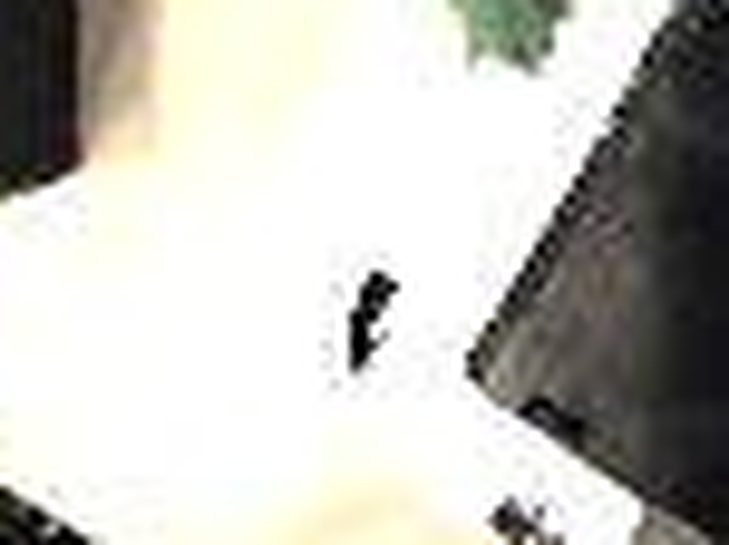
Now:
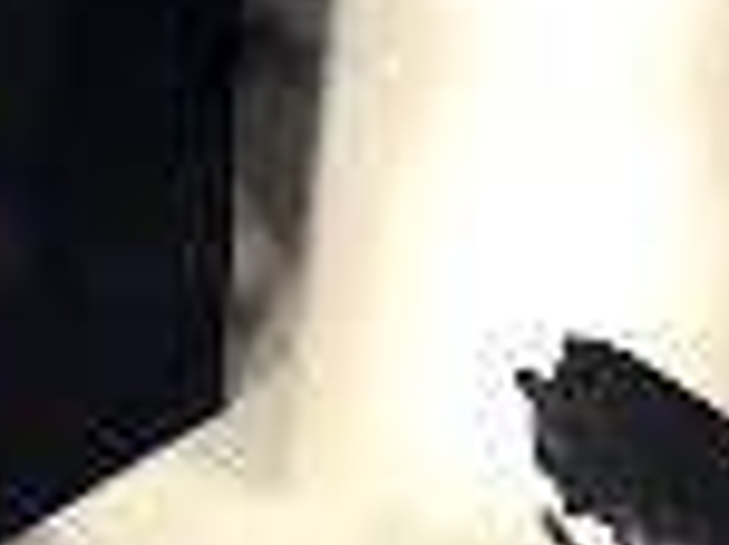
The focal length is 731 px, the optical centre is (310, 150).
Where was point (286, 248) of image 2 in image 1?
out of view
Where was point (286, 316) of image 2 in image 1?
[137, 50]
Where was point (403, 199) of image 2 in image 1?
out of view
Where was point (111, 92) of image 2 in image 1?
out of view
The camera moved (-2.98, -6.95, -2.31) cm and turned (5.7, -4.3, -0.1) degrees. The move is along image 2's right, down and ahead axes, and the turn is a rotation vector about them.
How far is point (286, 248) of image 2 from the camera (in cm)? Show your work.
Same point in image 1: out of view, so can't triangulate
Depth by eye ~ 26.0 cm
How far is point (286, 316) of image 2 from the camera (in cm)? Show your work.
Same point in image 1: (137, 50)
Lens distortion: small
Without the rotation = (137, 50) rotated by (-5.7, 4.3, 0.1) degrees = (195, 124)
Disparity in y = 124 - 316 = -192 px
Pixels from centre = 124 - 150 = -26 px
Depth = (focal length * move down - pixels from centre * move ahead) / disparity = (731 * (-6.95) - (-26) * (-2.31)) / (-192) = (-5080.45 - 60.06) / (-192) = -5140.51 / (-192) = 26.8 cm
